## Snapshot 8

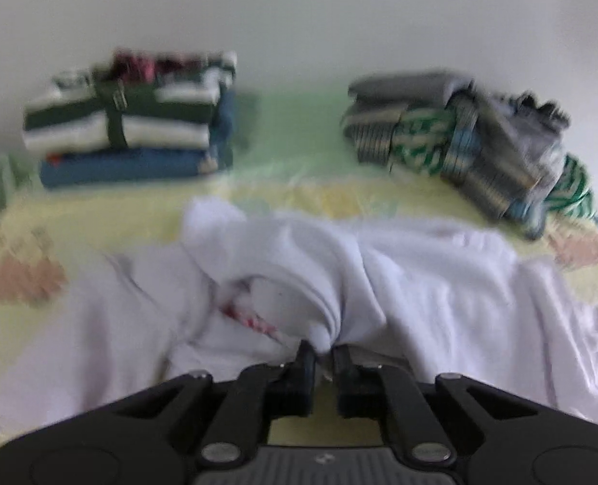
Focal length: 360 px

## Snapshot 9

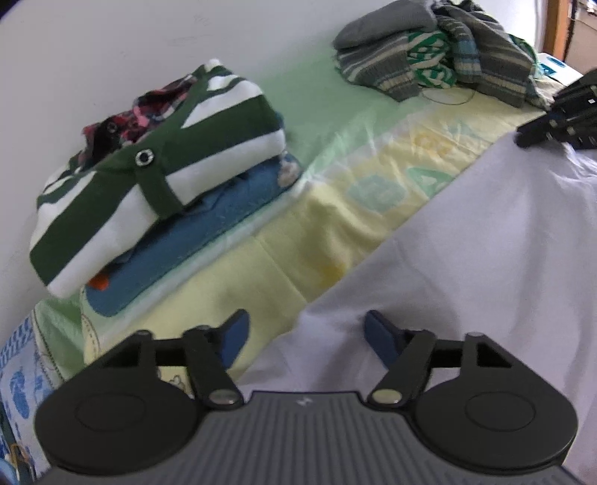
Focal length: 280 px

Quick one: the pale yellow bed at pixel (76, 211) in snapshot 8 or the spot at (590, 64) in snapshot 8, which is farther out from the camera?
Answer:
spot at (590, 64) in snapshot 8
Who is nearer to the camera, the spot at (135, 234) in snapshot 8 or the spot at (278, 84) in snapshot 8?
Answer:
spot at (135, 234) in snapshot 8
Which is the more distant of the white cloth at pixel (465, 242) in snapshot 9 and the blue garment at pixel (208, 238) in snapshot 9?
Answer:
blue garment
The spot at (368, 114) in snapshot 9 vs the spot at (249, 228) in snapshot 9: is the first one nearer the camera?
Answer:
no
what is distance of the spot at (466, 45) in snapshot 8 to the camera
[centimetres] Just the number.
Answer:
47.1
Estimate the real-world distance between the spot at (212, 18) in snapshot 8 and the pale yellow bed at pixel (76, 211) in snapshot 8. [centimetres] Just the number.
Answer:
32.6
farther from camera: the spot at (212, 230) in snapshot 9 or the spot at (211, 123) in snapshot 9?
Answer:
spot at (212, 230) in snapshot 9
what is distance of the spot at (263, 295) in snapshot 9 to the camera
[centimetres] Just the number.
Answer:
19.1
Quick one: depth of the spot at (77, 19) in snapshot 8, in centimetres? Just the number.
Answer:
39.2
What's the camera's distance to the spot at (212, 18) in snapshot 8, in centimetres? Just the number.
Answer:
43.4
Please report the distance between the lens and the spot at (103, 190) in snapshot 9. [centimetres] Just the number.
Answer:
14.2
